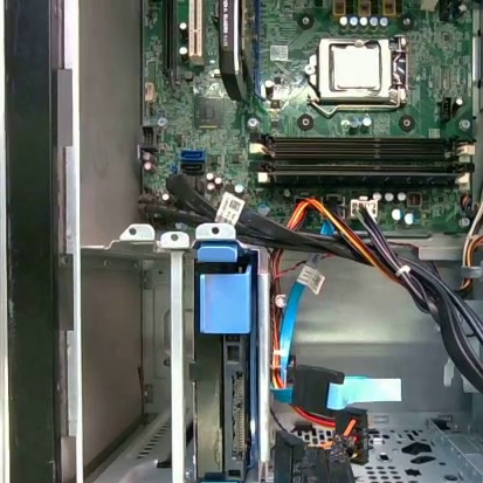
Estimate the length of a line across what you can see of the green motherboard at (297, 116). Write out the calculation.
Physical span ~ 24.4 cm
Endpoints: (143, 116), (473, 116)
Apparent span = 473 - 143 = 330 px
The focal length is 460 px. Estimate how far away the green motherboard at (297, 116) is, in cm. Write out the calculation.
Distance from the camera = focal length * physical span / apparent span = 460 * 24.4 / 330 = 34.0 cm
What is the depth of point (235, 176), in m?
0.340
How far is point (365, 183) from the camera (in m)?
0.332
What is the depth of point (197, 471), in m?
0.207
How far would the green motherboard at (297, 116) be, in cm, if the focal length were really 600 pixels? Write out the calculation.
Distance from the camera = focal length * physical span / apparent span = 600 * 24.4 / 330 = 44.4 cm
